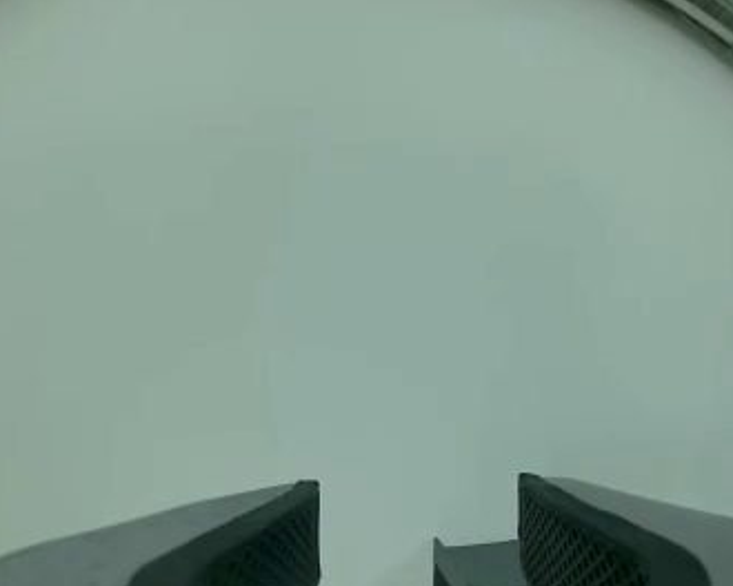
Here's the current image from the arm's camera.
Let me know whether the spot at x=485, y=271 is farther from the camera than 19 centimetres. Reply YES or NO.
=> YES
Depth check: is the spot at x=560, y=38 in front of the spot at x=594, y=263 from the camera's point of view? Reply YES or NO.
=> NO
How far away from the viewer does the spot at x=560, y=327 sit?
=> 31.0 centimetres
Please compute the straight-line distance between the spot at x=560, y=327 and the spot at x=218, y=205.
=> 37.9 centimetres
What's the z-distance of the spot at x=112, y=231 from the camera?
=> 32.3 centimetres
